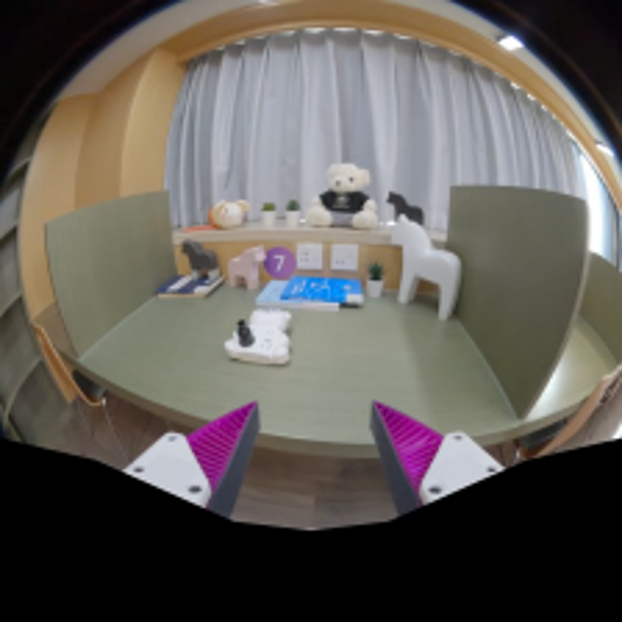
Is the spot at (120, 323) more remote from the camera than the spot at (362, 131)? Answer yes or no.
No

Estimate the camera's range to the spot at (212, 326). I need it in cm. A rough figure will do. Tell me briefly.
The depth is 60 centimetres.

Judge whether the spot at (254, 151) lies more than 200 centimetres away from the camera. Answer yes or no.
No

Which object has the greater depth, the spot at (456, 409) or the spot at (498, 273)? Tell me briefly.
That's the spot at (498, 273).

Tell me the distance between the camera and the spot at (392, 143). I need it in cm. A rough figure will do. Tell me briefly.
I'd say 91 centimetres.

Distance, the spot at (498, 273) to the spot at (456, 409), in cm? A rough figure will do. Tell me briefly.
~30 centimetres

